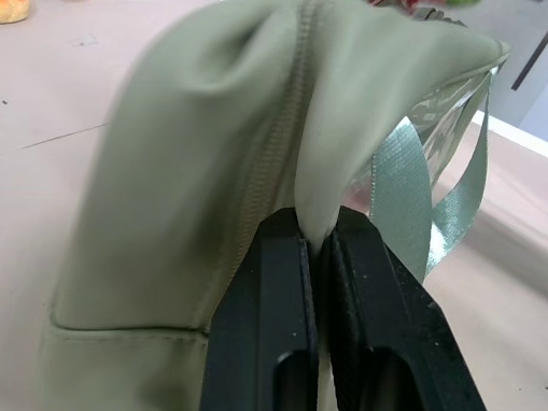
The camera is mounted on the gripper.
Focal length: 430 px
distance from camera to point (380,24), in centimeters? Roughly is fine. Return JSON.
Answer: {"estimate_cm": 10}
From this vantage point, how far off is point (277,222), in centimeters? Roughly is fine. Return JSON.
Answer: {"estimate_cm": 9}
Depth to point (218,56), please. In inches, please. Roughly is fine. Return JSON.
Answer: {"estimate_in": 4}
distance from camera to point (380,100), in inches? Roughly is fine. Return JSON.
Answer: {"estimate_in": 3}
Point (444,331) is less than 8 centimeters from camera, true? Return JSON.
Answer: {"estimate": true}
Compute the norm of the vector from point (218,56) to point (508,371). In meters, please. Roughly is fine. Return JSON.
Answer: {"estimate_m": 0.25}
